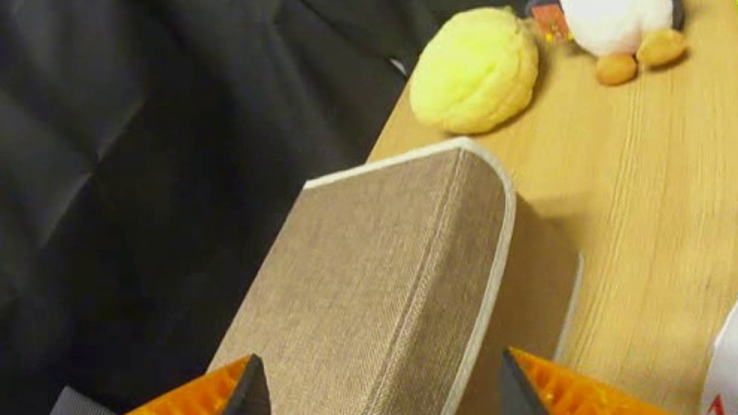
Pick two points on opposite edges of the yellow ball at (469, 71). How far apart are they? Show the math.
True span: about 14.5 cm
Edges: (413, 71), (541, 71)
Span in pixels = 541 - 413 = 128 px
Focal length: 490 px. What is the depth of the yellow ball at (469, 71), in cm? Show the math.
Distance from the camera = focal length * true span / span in pixels = 490 * 14.5 / 128 = 55.5 cm
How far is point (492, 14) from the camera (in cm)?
55.3
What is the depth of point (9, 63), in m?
0.778
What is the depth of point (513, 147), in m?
0.519
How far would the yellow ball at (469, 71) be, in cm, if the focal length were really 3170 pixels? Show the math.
Distance from the camera = focal length * true span / span in pixels = 3170 * 14.5 / 128 = 359.1 cm
